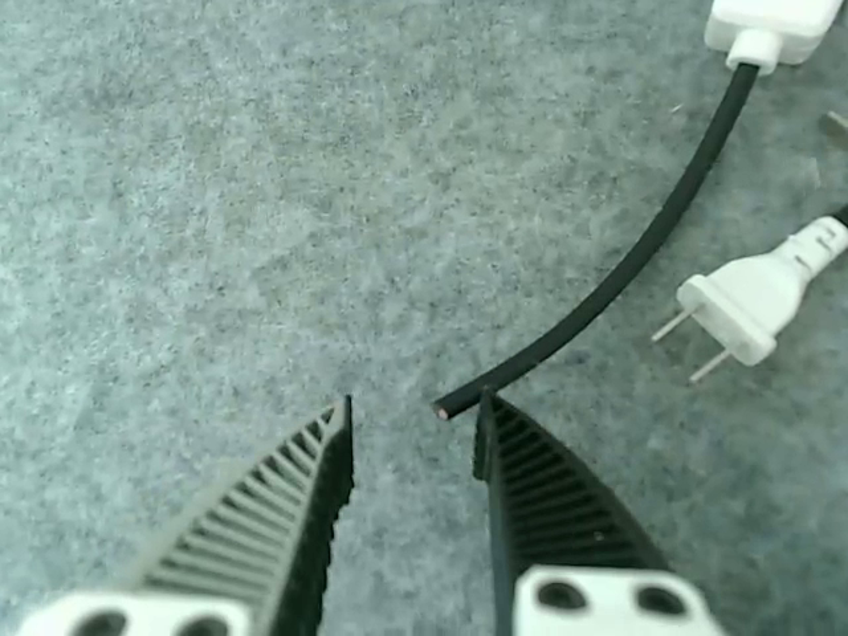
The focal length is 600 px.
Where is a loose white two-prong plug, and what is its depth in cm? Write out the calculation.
Location: (749, 298)
Edges: (739, 259), (776, 341)
Size in the image = sqrt((776 - 739)^2 + (341 - 259)^2) = 90 px
Actual size ≈ 2.1 cm
Distance = focal length * actual size / size in the image = 600 * 2.1 / 90 = 14.0 cm
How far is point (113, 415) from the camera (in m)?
0.17
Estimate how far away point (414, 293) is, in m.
0.17
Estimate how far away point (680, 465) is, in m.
0.14
